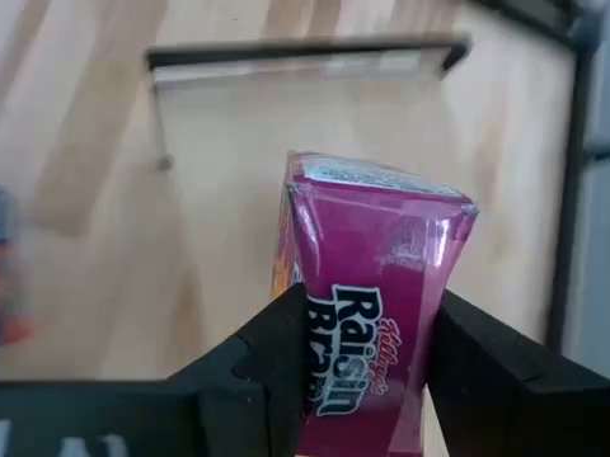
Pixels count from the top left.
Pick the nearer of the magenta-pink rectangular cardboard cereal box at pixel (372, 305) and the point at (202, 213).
magenta-pink rectangular cardboard cereal box at pixel (372, 305)
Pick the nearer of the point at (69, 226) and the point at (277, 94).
point at (277, 94)
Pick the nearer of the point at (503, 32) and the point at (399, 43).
point at (399, 43)
